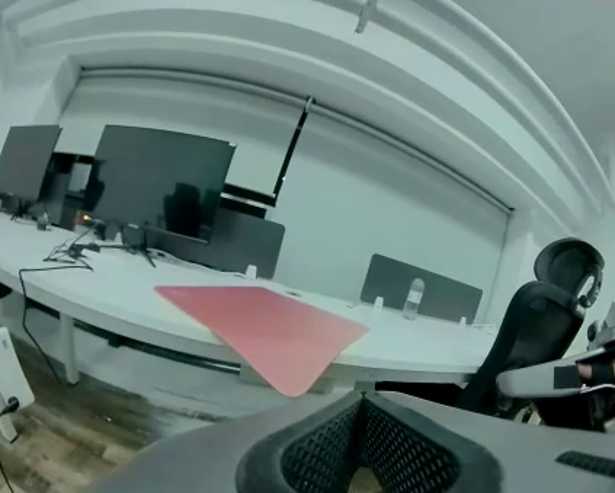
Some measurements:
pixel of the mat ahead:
<265, 327>
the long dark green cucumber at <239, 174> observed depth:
Not found
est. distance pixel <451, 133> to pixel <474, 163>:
26.5 cm
